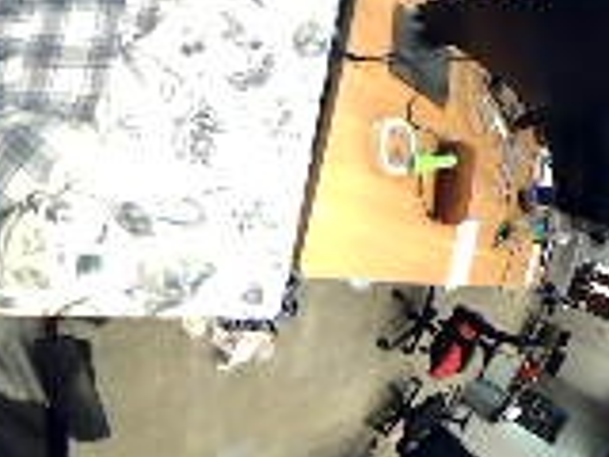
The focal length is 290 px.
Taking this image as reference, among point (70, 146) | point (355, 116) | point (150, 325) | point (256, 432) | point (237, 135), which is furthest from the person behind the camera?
point (256, 432)

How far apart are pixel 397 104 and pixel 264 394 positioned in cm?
127.1

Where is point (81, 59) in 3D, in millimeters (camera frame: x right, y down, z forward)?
(-192, -166, 203)

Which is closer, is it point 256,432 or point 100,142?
point 100,142

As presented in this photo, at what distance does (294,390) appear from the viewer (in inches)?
52.06

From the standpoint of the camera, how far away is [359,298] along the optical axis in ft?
4.720

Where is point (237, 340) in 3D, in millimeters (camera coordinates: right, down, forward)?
(-233, 403, 985)

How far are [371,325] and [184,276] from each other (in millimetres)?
1405

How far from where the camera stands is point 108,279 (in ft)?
0.847

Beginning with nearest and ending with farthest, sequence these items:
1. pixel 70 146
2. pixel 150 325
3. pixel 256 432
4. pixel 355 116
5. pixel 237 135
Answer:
pixel 70 146 → pixel 237 135 → pixel 355 116 → pixel 150 325 → pixel 256 432

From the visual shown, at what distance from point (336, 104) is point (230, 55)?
18.0 centimetres

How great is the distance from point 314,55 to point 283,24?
52mm

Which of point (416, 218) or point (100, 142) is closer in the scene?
point (100, 142)

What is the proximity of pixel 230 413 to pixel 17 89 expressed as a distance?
4.517 ft

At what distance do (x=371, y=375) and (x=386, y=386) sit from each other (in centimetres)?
25.4

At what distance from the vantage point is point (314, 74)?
0.345 metres

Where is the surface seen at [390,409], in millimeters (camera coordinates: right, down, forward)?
(677, 1293, 1893)

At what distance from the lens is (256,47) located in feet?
0.977

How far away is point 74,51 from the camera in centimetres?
19.6

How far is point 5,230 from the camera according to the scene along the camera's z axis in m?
0.190

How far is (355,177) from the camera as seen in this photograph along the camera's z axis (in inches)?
18.24

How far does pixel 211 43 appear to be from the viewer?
27.0cm

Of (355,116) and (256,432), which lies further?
(256,432)
